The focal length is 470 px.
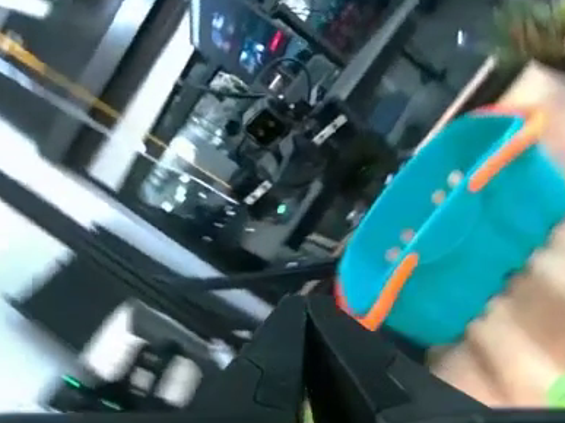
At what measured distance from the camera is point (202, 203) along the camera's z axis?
329.6cm

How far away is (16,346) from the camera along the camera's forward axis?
7.944ft

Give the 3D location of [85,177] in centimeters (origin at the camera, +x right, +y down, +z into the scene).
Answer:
(-125.6, -21.6, 297.4)

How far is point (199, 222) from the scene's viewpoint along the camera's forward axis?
3.35 metres

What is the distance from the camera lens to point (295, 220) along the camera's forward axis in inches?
47.98

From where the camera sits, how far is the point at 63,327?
9.368 feet

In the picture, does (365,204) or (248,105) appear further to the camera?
(365,204)

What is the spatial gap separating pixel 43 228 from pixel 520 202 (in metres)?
0.72

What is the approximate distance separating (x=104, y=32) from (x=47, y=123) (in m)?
0.62

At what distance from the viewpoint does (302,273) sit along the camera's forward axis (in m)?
0.77

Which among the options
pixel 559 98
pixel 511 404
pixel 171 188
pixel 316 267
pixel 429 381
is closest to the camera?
pixel 429 381

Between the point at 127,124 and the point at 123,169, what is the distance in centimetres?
29.3

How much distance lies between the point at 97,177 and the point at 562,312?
2.98 m

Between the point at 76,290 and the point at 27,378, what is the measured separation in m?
0.61

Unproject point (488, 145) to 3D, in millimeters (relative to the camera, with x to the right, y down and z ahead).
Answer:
(207, -66, 490)

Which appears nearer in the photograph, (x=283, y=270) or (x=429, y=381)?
(x=429, y=381)

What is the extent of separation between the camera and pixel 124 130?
9.427 ft

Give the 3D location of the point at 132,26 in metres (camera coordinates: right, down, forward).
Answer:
(-0.802, -0.979, 2.526)

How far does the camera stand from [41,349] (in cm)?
251.3

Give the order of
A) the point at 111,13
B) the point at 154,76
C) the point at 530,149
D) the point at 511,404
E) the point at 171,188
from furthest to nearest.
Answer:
the point at 171,188 > the point at 154,76 > the point at 111,13 > the point at 530,149 > the point at 511,404

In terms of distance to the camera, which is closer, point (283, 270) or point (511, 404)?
point (511, 404)

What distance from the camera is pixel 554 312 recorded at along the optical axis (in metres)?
0.35

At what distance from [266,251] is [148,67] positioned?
1880mm
